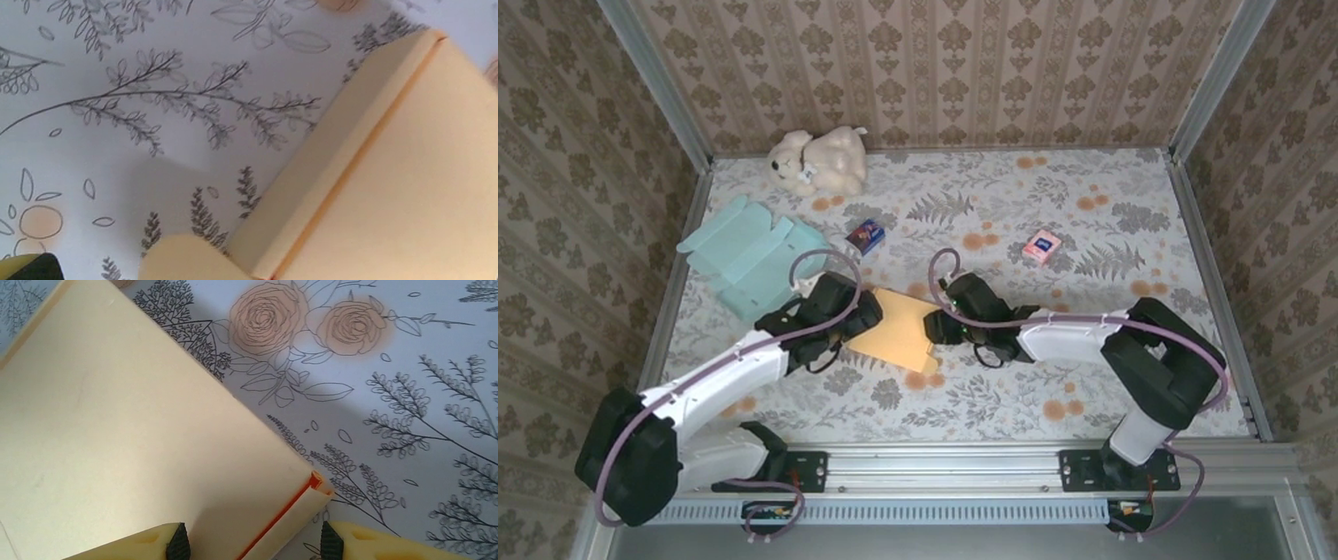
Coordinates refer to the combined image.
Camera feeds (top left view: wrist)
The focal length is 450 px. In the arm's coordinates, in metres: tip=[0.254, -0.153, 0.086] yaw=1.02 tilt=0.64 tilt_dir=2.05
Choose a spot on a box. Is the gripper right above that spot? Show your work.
Box: pixel (450, 212)
Going straight down, the gripper lands at: (204, 220)
Error right in the image ≈ 0.077 m
Error up in the image ≈ 0.003 m
Image right, in the arm's axes = (cos(yaw), sin(yaw)) = (cos(1.02), sin(1.02)) = (0.523, 0.852)
Image up, in the arm's axes = (-sin(yaw), cos(yaw)) = (-0.852, 0.523)
Move = error right · image right + error up · image up = 0.077 · (0.523, 0.852) + 0.003 · (-0.852, 0.523) = (0.038, 0.067) m
Target = tip + move = (0.254, -0.153) + (0.038, 0.067) = (0.292, -0.086) m
Distance to move = √(0.038² + 0.067²) = 0.077 m
Lined up (within 0.02 m)? 0.077 ≥ 0.02, so no
